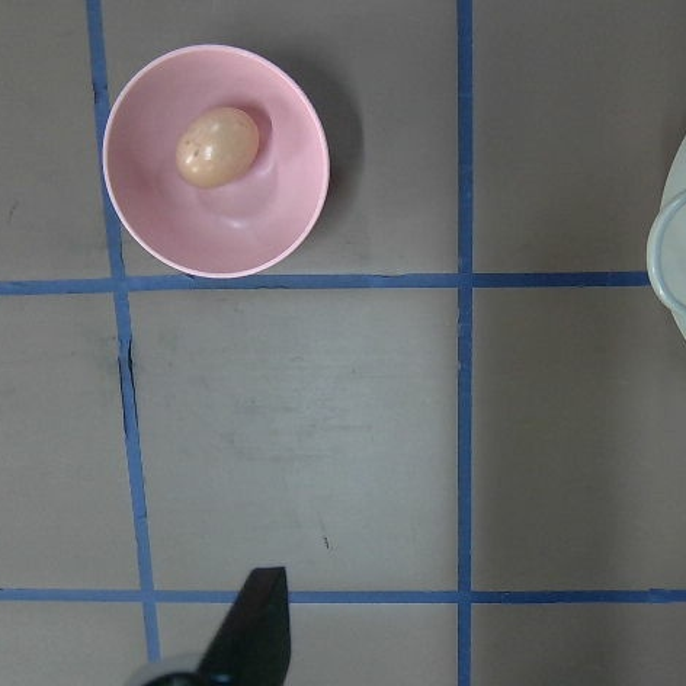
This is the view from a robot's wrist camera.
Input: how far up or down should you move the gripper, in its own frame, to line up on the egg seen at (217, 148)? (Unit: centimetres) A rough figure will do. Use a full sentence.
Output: The TCP, moving up or down in the tool frame to center on the egg seen at (217, 148), needs to go 15 centimetres up.
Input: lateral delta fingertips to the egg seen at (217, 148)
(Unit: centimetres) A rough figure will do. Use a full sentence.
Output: The arm's lateral step to align the jaws with the egg seen at (217, 148) is 15 centimetres left.
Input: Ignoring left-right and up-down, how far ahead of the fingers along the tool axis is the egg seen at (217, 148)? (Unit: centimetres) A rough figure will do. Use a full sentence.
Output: The forward distance from the fingertips along the gripper's pointing direction to the egg seen at (217, 148) is 28 centimetres.
